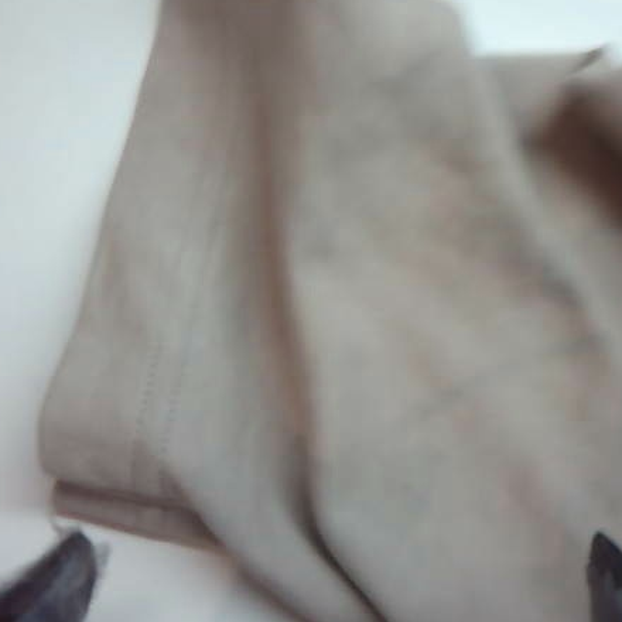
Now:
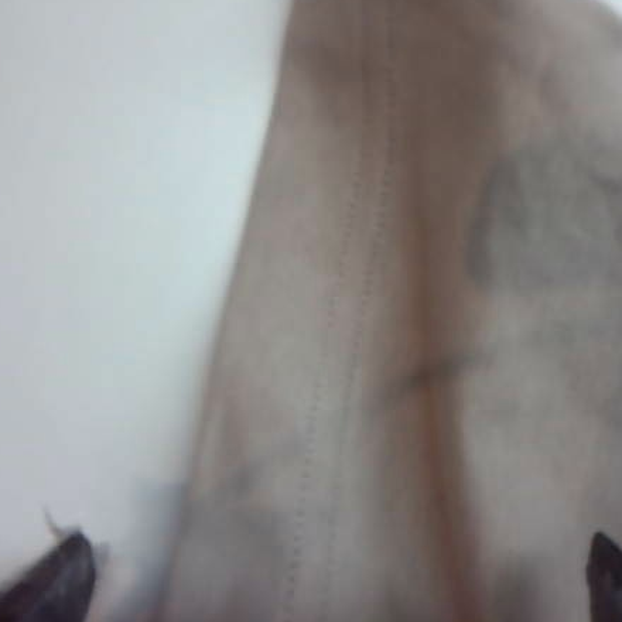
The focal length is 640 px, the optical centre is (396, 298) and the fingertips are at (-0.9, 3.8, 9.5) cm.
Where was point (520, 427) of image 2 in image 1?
[336, 263]
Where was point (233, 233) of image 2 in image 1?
[121, 131]
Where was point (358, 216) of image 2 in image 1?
[219, 121]
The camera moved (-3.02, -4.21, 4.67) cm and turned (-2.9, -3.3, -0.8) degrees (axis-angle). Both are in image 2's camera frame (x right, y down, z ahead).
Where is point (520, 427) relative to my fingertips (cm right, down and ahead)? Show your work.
Same point in image 1: (336, 263)
Lens distortion: small
Without the rotation = (336, 263) rotated by (2.9, 3.3, 0.8) degrees = (374, 230)
Disparity in y = 230 - 427 = -197 px
Pixels from centre = 230 - 298 = -68 px
Depth = (focal length × move down - pixels from centre × move ahead) / disparity = (640 × (-4.21) - (-68) × 4.67) / (-197) = (-2694.4 - (-317.56)) / (-197) = -2376.84 / (-197) = 12.1 cm
Right of the camera = (x - centre x) × depth / focal length = (520 - 396) × 12.1 / 640 = 2.3 cm
Down from the camera = (y - centre y) × depth / focal length = (427 - 298) × 12.1 / 640 = 2.4 cm
From the fingertips = (right, down, depth) - fingertips = (2.3, 2.4, 12.1) - (-0.9, 3.8, 9.5) = (3.2, -1.4, 2.6) cm
Between the fingers? no
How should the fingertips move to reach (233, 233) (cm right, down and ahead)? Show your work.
Same point in image 1: (121, 131)
Lens distortion: small
Without the rotation = (121, 131) rotated by (2.9, 3.3, 0.8) degrees = (163, 97)
Disparity in y = 97 - 233 = -136 px
Pixels from centre = 97 - 298 = -201 px
Depth = (focal length × move down - pixels from centre × move ahead) / disparity = (640 × (-4.21) - (-201) × 4.67) / (-136) = (-2694.4 - (-938.67)) / (-136) = -1755.73 / (-136) = 12.9 cm
Right of the camera = (x - centre x) × depth / focal length = (233 - 396) × 12.9 / 640 = -3.3 cm
Down from the camera = (y - centre y) × depth / focal length = (233 - 298) × 12.9 / 640 = -1.3 cm
From the fingertips = (right, down, depth) - fingertips = (-3.3, -1.3, 12.9) - (-0.9, 3.8, 9.5) = (-2.4, -5.1, 3.4) cm
Between the fingers? no
